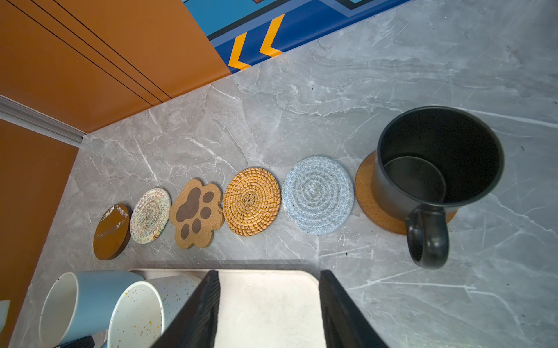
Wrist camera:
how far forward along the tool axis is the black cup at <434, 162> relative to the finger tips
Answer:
The black cup at <434, 162>: 14 cm.
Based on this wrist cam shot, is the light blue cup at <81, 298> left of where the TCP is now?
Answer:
Yes
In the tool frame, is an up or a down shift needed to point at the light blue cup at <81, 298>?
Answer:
It's down.
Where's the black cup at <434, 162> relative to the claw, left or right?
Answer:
From what I can see, right.
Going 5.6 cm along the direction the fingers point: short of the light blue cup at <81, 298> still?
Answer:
Yes
